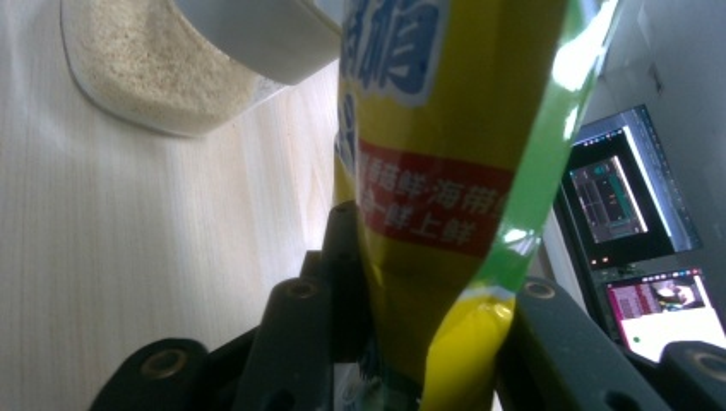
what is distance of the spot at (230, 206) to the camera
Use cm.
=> 20.8 centimetres or so.
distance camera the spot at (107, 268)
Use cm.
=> The camera is 14.5 centimetres from the spot at (107, 268).
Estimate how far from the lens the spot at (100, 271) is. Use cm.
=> I'd estimate 14.2 centimetres.
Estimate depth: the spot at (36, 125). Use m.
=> Roughly 0.138 metres.
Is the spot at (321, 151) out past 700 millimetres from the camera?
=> No.
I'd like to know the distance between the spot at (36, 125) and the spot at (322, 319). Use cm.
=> That's roughly 14.5 centimetres.
